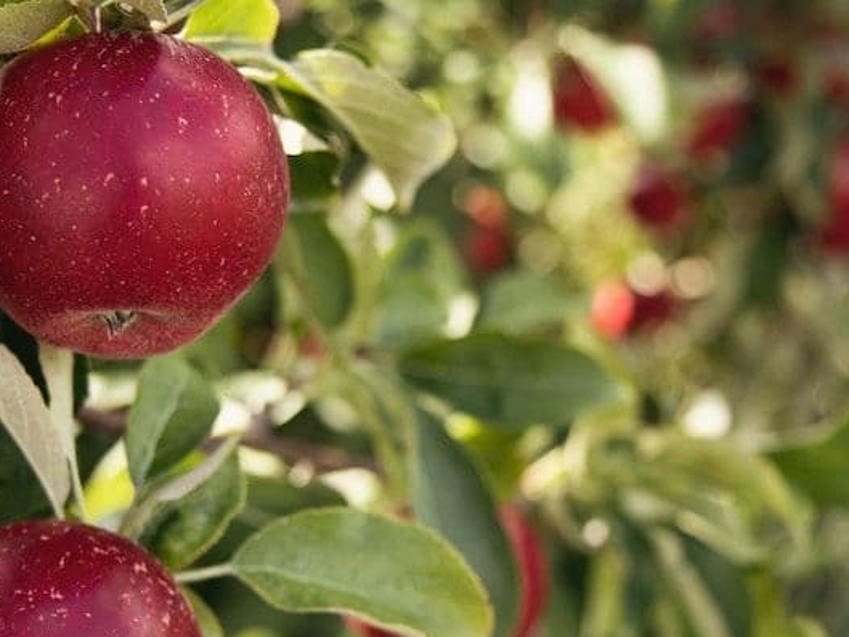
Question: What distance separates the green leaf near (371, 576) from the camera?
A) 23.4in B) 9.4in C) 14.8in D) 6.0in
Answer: A

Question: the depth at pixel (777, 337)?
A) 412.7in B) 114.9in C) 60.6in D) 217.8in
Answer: C

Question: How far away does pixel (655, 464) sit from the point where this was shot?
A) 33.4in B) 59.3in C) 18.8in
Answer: A

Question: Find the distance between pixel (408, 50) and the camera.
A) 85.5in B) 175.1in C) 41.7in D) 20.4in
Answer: C

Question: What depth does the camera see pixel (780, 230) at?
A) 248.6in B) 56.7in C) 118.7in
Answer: B

